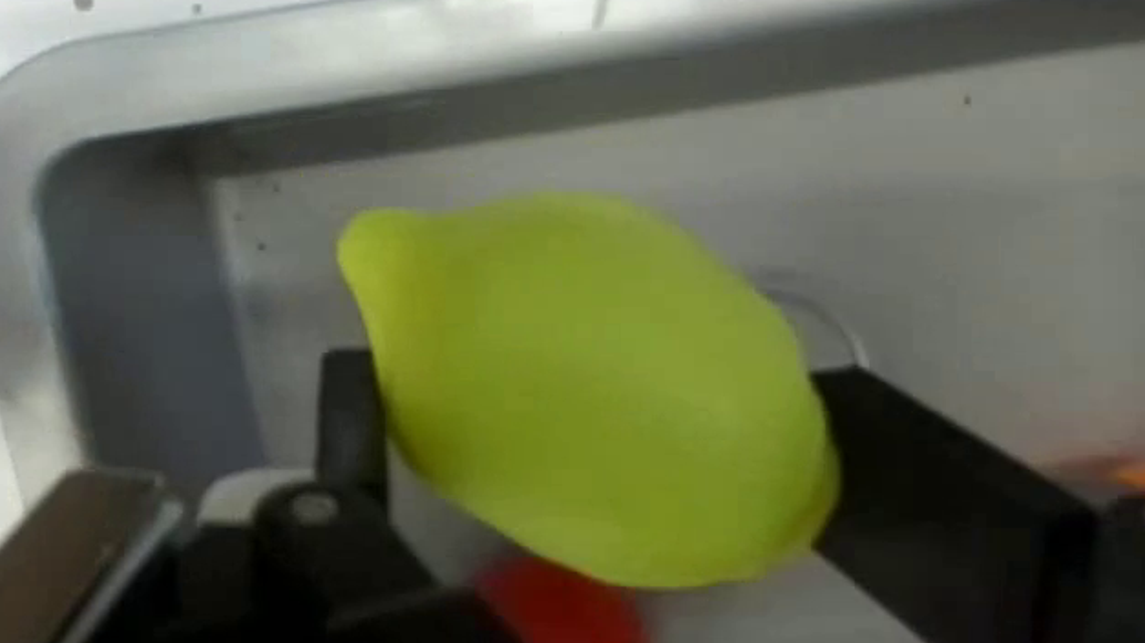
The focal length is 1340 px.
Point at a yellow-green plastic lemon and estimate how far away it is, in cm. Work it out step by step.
Pixel: (579, 369)
Endpoints: (386, 415), (810, 370)
Size in pixels = √((810 - 386)² + (415 - 370)²) = 426 px
Actual size ≈ 4.7 cm
Distance = focal length × actual size / size in pixels = 1340 × 4.7 / 426 = 14.8 cm
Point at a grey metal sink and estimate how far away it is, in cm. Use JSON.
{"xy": [1007, 189], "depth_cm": 24.7}
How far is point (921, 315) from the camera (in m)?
0.255
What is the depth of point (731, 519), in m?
0.141
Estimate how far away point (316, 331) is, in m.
0.282
